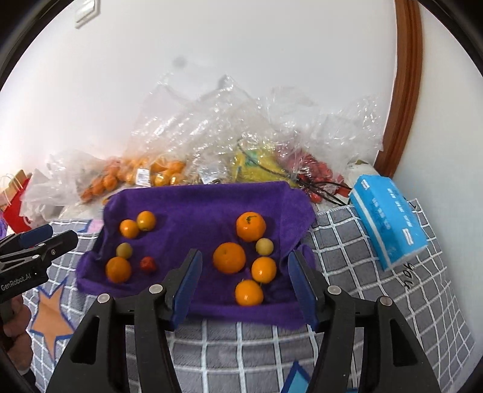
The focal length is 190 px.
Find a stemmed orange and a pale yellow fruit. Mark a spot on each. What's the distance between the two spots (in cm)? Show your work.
Stemmed orange: pixel (251, 226), depth ≈ 25.1 cm
Pale yellow fruit: pixel (265, 245), depth ≈ 24.5 cm
Gap in the image plane ≈ 3.2 cm
Depth gap = 25.1 − 24.5 = 0.6 cm
Distance = √(gap in the image plane² + depth gap²) = √(3.2² + 0.6²) = 3.3 cm
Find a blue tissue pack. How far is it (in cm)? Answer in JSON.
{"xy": [389, 221], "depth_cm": 20.8}
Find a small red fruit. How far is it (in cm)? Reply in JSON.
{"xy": [148, 264], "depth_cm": 22.8}
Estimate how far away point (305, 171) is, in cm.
33.3
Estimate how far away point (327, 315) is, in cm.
6.3
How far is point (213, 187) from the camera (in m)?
0.317
